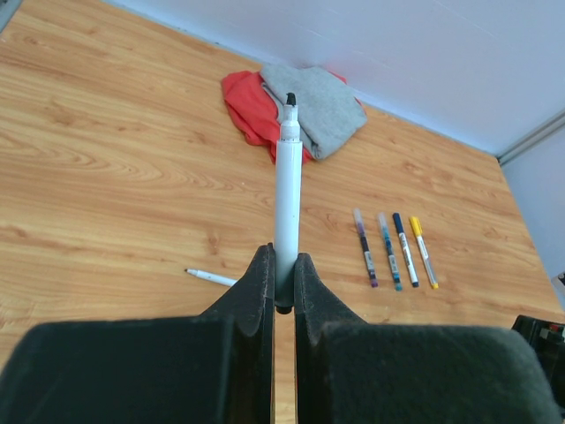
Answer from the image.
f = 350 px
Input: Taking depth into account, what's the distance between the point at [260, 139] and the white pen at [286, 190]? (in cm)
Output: 46.9 centimetres
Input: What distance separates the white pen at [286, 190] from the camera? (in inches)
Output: 4.8 inches
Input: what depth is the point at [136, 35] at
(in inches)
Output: 23.0 inches
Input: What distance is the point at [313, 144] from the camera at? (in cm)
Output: 60.2 centimetres
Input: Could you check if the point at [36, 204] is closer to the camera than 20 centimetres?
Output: no
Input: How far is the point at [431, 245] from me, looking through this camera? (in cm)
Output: 65.9 centimetres
